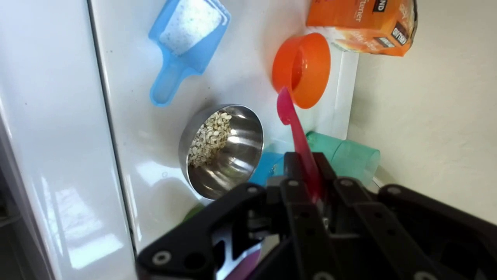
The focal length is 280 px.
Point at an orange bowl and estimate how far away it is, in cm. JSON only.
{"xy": [314, 74], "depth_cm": 50.5}
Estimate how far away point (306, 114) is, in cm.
57.8
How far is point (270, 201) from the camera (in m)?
0.122
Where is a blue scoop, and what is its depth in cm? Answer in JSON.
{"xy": [171, 78], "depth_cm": 28.6}
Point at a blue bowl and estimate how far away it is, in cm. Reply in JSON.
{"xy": [265, 167], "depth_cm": 48.2}
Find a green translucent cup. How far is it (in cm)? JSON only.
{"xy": [350, 157], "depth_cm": 52.0}
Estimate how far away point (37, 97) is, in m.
0.245
